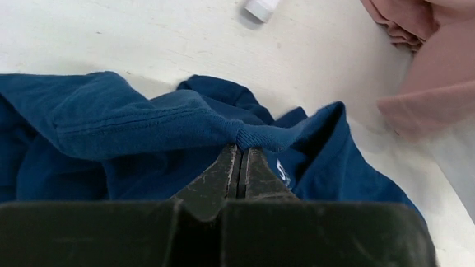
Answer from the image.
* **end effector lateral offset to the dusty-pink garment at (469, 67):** Right by 20.5 centimetres
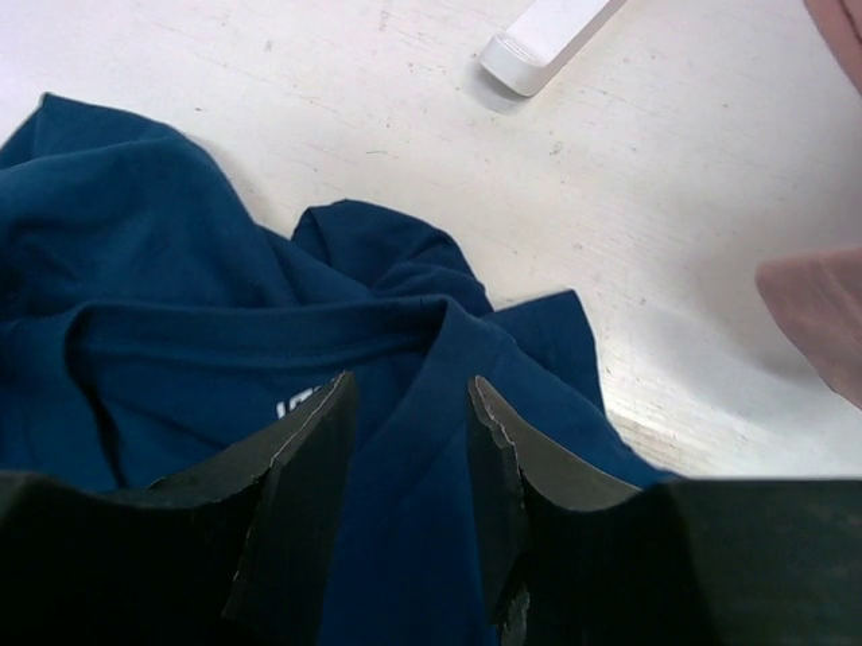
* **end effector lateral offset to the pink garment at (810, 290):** Right by 12.7 centimetres
